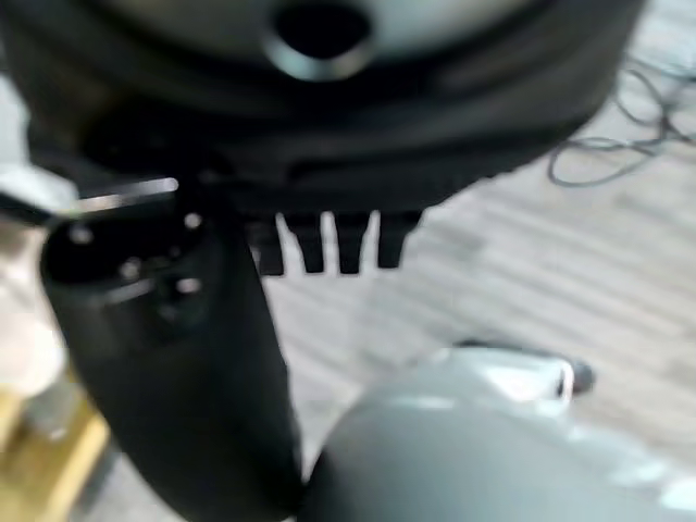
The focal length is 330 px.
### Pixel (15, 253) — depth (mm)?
About 390 mm

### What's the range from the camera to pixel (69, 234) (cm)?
About 6.2 cm

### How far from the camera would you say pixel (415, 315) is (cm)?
About 60.1 cm

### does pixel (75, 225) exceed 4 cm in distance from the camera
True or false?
True

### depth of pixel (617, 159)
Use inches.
About 23.2 in

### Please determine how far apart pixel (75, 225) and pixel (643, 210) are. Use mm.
About 768 mm

